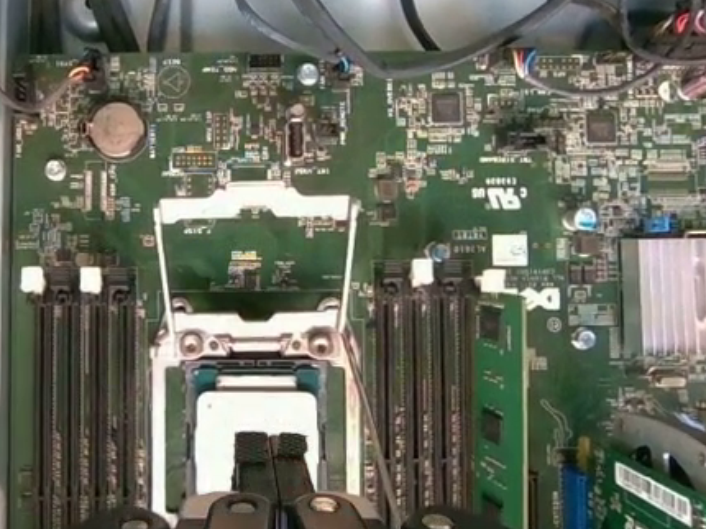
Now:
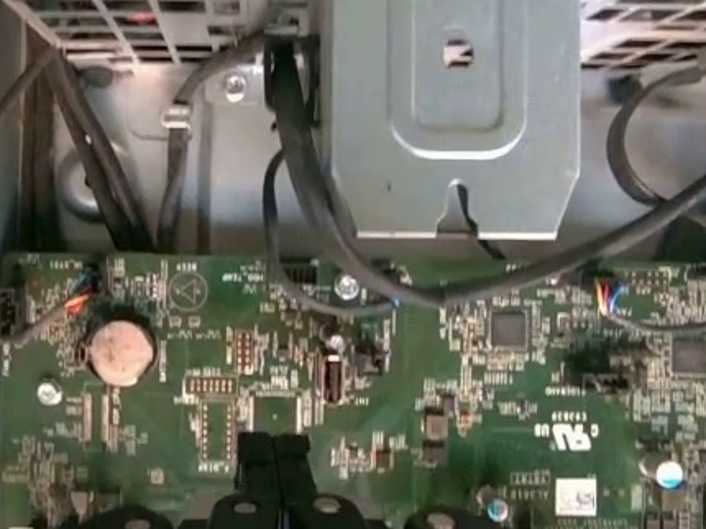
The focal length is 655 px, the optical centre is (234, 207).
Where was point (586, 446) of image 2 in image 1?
[517, 205]
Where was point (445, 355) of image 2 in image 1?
[393, 130]
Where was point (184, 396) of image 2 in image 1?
[171, 170]
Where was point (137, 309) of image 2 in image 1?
[130, 98]
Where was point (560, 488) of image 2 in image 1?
[496, 243]
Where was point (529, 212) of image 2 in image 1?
out of view
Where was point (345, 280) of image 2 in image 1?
[305, 67]
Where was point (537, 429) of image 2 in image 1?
[474, 192]
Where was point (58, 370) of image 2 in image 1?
[63, 151]
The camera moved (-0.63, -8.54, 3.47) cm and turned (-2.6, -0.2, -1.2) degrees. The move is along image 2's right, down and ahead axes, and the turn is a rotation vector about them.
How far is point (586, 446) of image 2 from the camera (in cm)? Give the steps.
Match in image 1: (517, 205)
Lens distortion: small
With the camera's turn undone = (517, 205) rotated by (2.6, 0.2, 1.2) degrees = (520, 181)
Disparity in y = 181 - 446 = -265 px
Pixels from centre = 181 - 207 = -26 px
Depth = (focal length * move down - pixels from centre * move ahead) / disparity = (655 * (-8.54) - (-26) * 3.47) / (-265) = (-5593.7 - (-90.22)) / (-265) = -5503.48 / (-265) = 20.8 cm
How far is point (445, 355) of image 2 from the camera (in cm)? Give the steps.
Match in image 1: (393, 130)
Lens distortion: small
With the camera's turn undone = (393, 130) rotated by (2.6, 0.2, 1.2) degrees = (398, 103)
Disparity in y = 103 - 355 = -252 px
Pixels from centre = 103 - 207 = -104 px
Depth = (focal length * move down - pixels from centre * move ahead) / disparity = (655 * (-8.54) - (-104) * 3.47) / (-252) = (-5593.7 - (-360.88)) / (-252) = -5232.82 / (-252) = 20.8 cm
